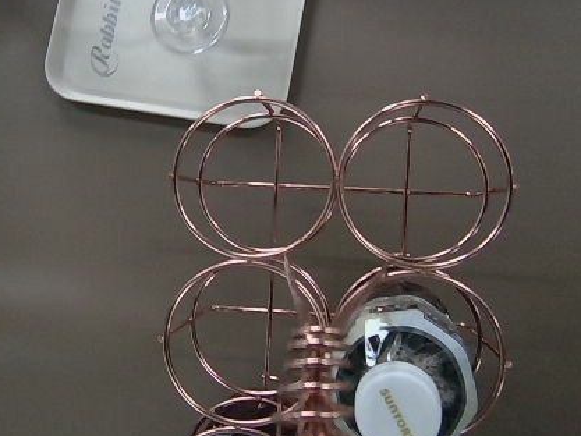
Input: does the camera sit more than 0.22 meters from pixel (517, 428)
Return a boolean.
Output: True
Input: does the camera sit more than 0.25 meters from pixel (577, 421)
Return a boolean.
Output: True
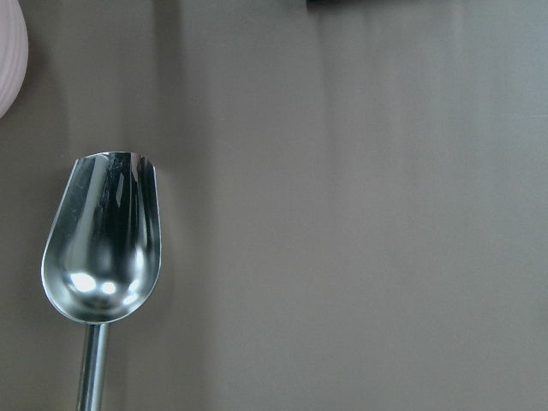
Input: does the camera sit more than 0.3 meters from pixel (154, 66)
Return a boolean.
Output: True
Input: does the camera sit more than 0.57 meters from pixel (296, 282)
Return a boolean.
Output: False
